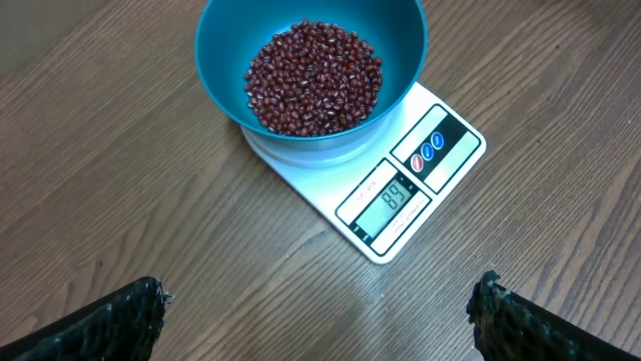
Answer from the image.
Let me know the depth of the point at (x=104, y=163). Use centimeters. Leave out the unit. 32.4
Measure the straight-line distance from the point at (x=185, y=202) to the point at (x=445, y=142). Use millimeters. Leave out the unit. 246
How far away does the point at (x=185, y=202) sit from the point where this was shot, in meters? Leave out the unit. 0.307
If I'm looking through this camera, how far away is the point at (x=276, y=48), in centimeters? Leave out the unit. 29.2
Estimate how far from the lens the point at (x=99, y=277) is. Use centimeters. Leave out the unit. 29.1
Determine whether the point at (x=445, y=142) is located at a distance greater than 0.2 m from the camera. Yes.
